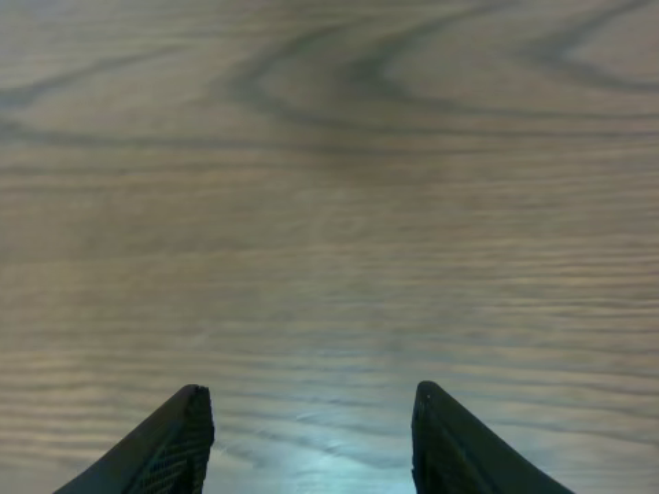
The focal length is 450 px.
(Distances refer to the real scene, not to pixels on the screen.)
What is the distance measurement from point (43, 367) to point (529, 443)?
0.326 meters

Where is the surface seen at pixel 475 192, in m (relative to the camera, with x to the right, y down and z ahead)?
(0.091, -0.034, 0.284)

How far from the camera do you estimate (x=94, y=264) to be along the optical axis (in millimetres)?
304

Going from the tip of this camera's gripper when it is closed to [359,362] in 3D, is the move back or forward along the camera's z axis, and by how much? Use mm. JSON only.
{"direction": "forward", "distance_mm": 189}

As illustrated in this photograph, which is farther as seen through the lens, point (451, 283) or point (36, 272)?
point (36, 272)

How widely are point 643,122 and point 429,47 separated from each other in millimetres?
136

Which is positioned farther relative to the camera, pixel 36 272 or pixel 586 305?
pixel 36 272

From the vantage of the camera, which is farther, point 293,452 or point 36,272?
point 36,272

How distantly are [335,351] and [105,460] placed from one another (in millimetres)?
231

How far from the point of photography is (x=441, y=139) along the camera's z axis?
0.289 meters

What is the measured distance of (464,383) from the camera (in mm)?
277

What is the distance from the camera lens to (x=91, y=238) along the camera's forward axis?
0.306 meters

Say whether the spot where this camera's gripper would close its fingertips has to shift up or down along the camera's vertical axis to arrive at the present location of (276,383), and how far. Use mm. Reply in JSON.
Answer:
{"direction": "down", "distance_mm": 55}

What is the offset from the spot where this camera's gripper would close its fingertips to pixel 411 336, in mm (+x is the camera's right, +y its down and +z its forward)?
(58, 22, 187)

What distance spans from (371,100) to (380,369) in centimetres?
17.3

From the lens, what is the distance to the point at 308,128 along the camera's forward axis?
0.975 ft

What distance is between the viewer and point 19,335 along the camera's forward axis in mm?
306

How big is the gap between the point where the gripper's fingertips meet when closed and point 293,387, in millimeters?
200

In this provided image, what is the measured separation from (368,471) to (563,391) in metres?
0.126

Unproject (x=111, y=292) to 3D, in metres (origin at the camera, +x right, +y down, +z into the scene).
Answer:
(-0.152, 0.032, 0.302)

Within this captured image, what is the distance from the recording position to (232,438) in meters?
0.287

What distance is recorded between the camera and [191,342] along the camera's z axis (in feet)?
0.965

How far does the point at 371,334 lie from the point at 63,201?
237mm

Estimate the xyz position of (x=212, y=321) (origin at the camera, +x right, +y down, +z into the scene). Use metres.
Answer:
(-0.079, 0.050, 0.294)

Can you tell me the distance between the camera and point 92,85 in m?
0.314
